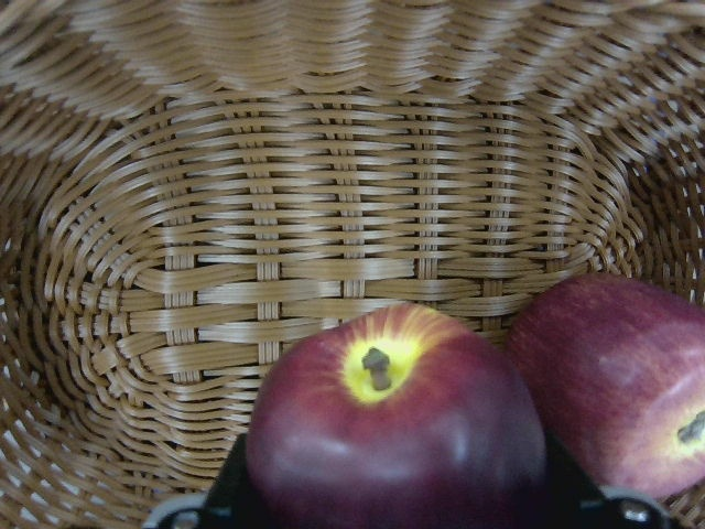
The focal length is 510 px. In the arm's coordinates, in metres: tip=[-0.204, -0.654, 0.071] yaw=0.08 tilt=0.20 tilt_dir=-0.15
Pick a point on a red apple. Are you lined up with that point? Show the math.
Red apple: pixel (422, 438)
Going straight down, the gripper lands at: (354, 375)
Gap right in the image ≈ -0.004 m
Gap up in the image ≈ 0.026 m, after correcting for the viewing angle (in raw pixels, the point is below the landing spot)
Image right, in the arm's axes = (cos(yaw), sin(yaw)) = (cos(0.08), sin(0.08)) = (0.997, 0.080)
Image up, in the arm's axes = (-sin(yaw), cos(yaw)) = (-0.080, 0.997)
Move = gap right × image right + gap up × image up = -0.004 × (0.997, 0.080) + 0.026 × (-0.080, 0.997) = (-0.006, 0.026) m
Goal = tip + move = (-0.204, -0.654) + (-0.006, 0.026) = (-0.210, -0.628) m
Length of the move = √((-0.006)² + 0.026²) = 0.027 m
Lined up (within 0.02 m)? 0.027 ≥ 0.02, so no
